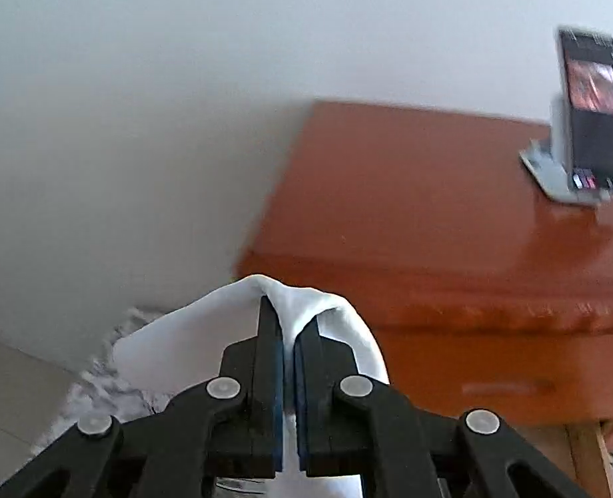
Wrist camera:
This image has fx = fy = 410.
Operator: How far would I have to move to get from the spot at (505, 222) to the spot at (592, 443) in a straight line?
A: 63.6 centimeters B: 45.3 centimeters C: 32.3 centimeters D: 89.4 centimeters
Robot: C
Operator: dist the spot at (362, 427) to the spot at (388, 96)?
A: 58.2 centimeters B: 39.4 centimeters
Robot: A
Operator: So how far away from us is the spot at (472, 325) in this picture?
A: 30.4 centimeters B: 21.0 centimeters
Robot: A
Operator: Is the distance from the camera to the spot at (261, 4) greater than the distance to the spot at (592, 443)?
A: Yes B: No
Robot: A
Operator: Guess how far the spot at (505, 222) is from the lens.
A: 8.0 centimeters B: 16.2 centimeters C: 33.1 centimeters
Robot: C
Operator: how far is it the spot at (586, 335) to the spot at (261, 4)
A: 58.9 centimeters B: 30.0 centimeters
Robot: A
Operator: How far off is the spot at (388, 96) from whoever took this picture?
A: 39.1 centimeters B: 58.3 centimeters
Robot: B
